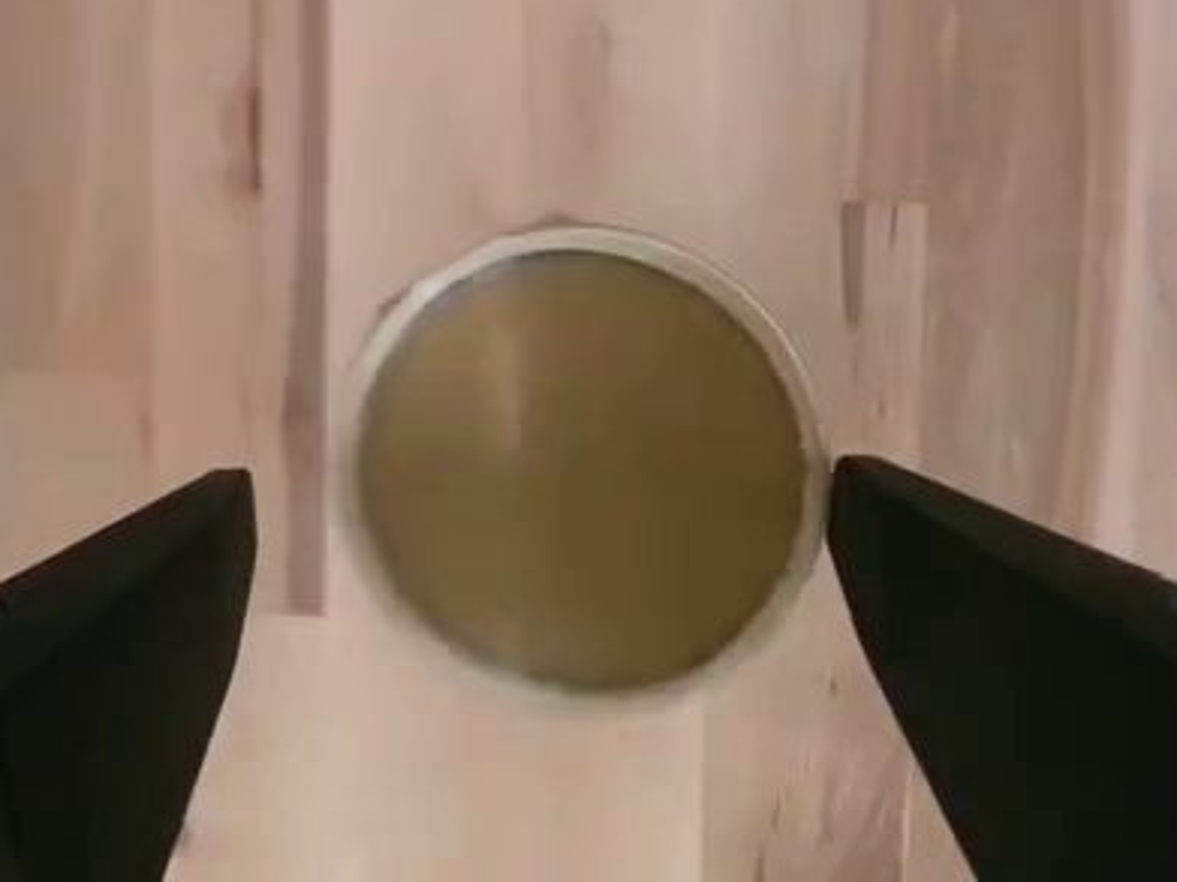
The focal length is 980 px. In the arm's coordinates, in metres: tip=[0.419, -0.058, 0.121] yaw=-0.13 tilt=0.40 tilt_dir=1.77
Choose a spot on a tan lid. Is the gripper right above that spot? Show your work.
Tan lid: at (585, 462)
Going straight down, the gripper lands at: (548, 514)
Gap right in the image ≈ 0.004 m
Gap up in the image ≈ 0.007 m
Image right, in the arm's axes = (cos(yaw), sin(yaw)) = (cos(-0.13), sin(-0.13)) = (0.992, -0.130)
Image up, in the arm's axes = (-sin(yaw), cos(yaw)) = (0.130, 0.992)
Move = gap right × image right + gap up × image up = 0.004 × (0.992, -0.130) + 0.007 × (0.130, 0.992) = (0.005, 0.006) m
Goal = tip + move = (0.419, -0.058) + (0.005, 0.006) = (0.424, -0.052) m
Length of the move = √(0.005² + 0.006²) = 0.008 m
Lined up (within 0.02 m)? 0.008 < 0.02, so yes
